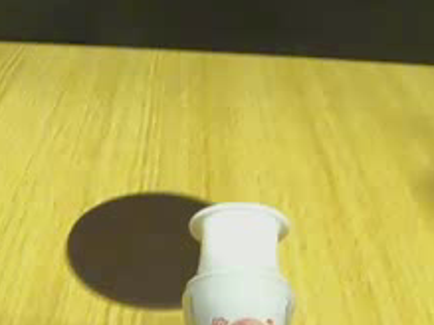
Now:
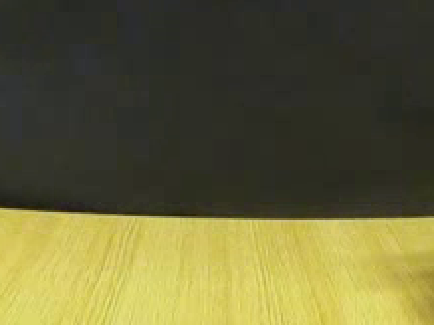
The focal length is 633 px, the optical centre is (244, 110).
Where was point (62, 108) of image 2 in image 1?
out of view
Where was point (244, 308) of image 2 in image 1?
[115, 162]
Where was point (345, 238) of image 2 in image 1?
[263, 79]
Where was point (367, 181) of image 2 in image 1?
[290, 20]
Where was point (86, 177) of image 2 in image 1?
out of view
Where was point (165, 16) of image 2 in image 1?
out of view
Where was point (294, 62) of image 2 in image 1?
out of view
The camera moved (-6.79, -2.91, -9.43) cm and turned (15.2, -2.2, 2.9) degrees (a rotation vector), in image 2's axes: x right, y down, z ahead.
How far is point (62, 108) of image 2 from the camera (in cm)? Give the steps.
Same point in image 1: out of view, so can't triangulate
Depth by eye ≈ 61.8 cm
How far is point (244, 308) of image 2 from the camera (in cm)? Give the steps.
Same point in image 1: (115, 162)
Lens distortion: too large to triangulate
Depth by eye ≈ 48.6 cm
